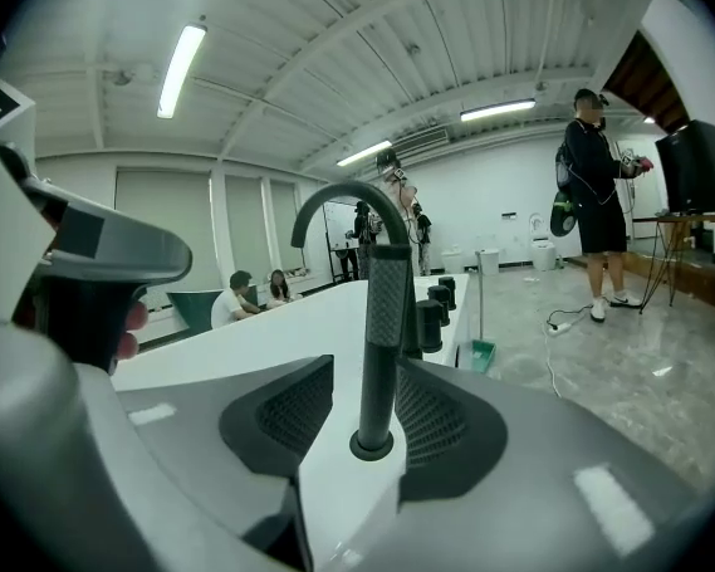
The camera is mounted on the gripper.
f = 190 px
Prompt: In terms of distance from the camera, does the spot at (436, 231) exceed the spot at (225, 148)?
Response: Yes

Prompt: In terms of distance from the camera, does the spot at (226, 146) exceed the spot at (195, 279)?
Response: No

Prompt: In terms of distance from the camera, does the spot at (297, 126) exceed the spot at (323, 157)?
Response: No

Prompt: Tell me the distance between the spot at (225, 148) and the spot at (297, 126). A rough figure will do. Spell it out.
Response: One hundred thirteen centimetres

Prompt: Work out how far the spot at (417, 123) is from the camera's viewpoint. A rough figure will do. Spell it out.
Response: Two hundred forty-seven centimetres

